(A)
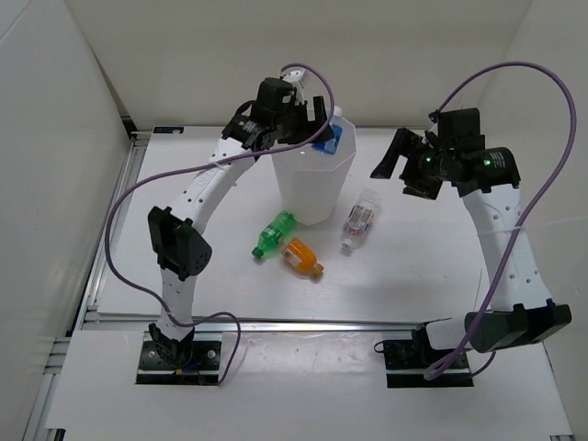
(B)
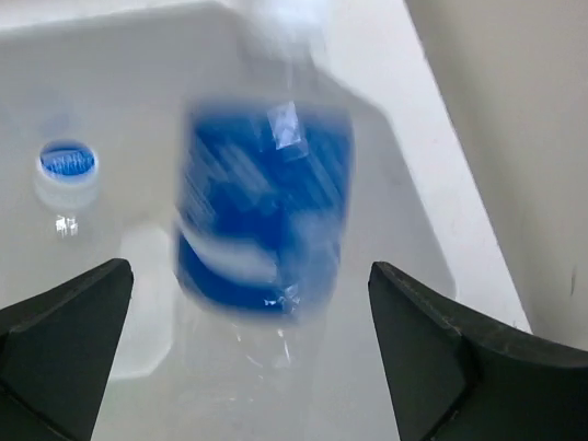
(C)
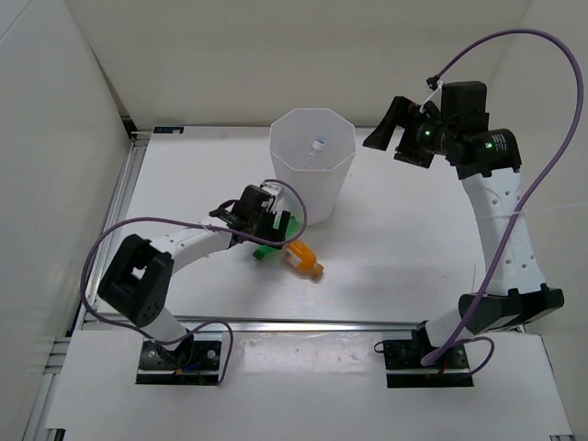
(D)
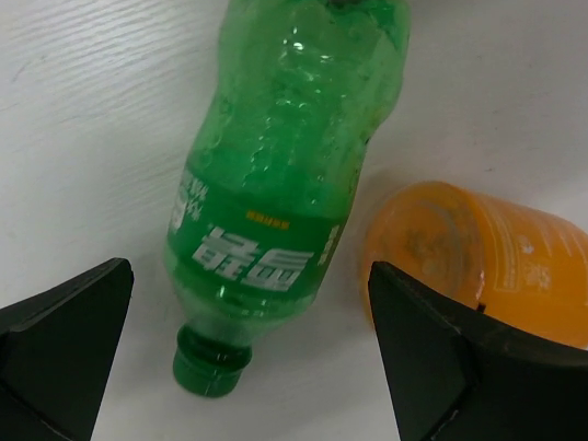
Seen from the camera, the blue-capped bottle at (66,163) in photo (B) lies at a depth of 0.37 metres.
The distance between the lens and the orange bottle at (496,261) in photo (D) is 0.13 metres.
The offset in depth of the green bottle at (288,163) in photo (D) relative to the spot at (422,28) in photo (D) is -0.06 metres.
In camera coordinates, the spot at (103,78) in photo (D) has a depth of 0.16 metres.
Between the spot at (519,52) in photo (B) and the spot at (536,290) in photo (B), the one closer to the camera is the spot at (519,52) in photo (B).
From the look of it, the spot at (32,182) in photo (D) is 0.17 metres from the camera.
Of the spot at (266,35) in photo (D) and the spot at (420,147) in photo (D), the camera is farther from the spot at (420,147) in photo (D).
